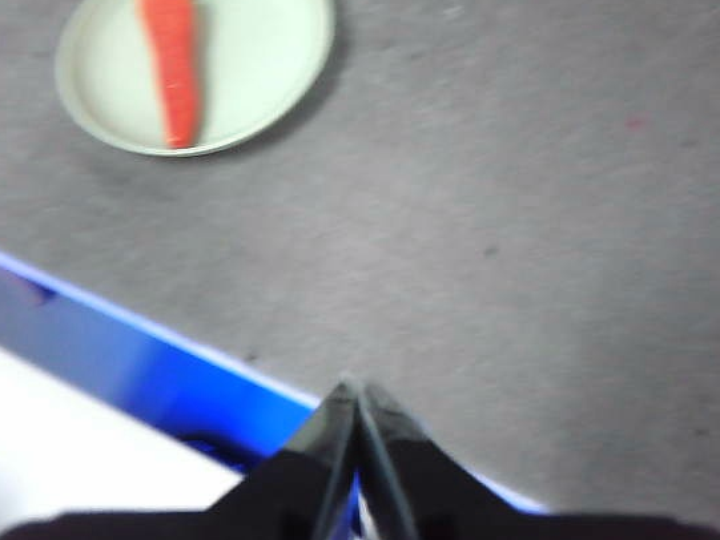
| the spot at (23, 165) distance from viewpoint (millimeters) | 432 |
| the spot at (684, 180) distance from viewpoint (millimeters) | 380 |
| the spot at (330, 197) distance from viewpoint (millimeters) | 401 |
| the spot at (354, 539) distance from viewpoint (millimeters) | 141 |
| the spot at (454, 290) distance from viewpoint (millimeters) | 367 |
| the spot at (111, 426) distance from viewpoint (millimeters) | 350 |
